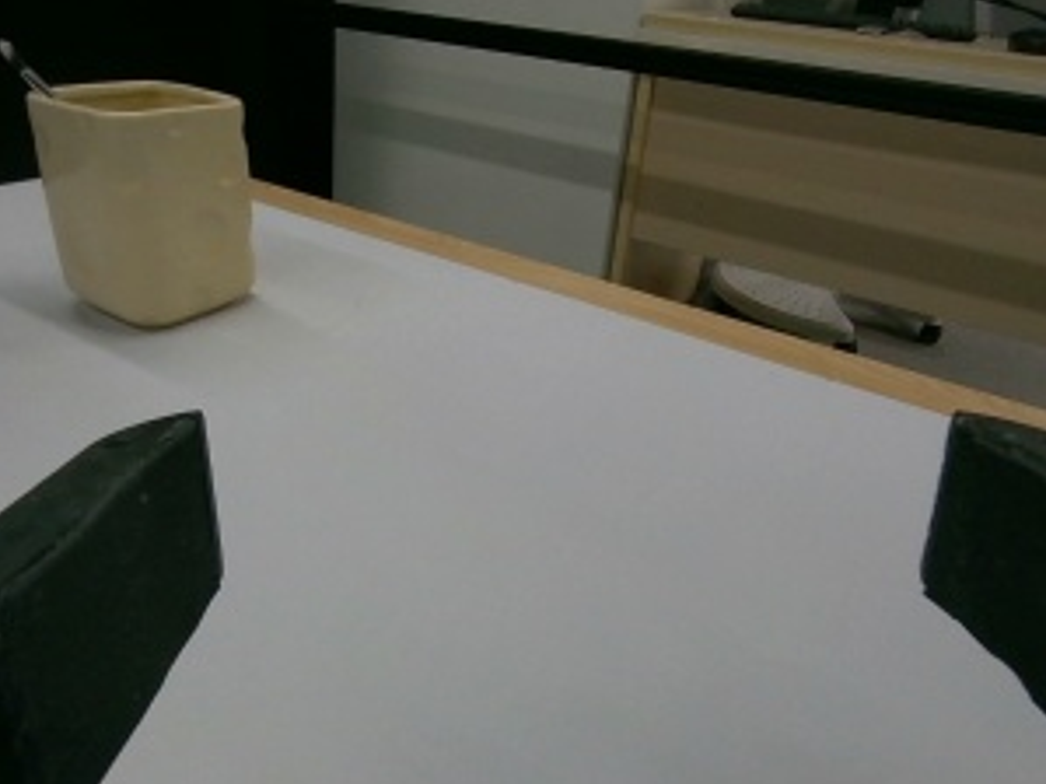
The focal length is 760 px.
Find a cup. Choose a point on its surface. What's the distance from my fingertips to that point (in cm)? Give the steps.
Where the fingertips would meet: pixel (562, 435), depth ≈ 11.2 cm
Cup: pixel (141, 145), depth ≈ 34.8 cm
Ahead = object depth − fingertip depth = 34.8 − 11.2 = 23.6 cm
Right of the fingertips ≈ -17.5 cm
Down from the fingertips ≈ -12.0 cm
Total distance = √(ahead² + right² + down²) = √(23.6² + (-17.5)² + (-12.0)²) = 31.7 cm
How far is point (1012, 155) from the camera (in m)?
1.17
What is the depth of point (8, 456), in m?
0.29
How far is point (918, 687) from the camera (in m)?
0.23
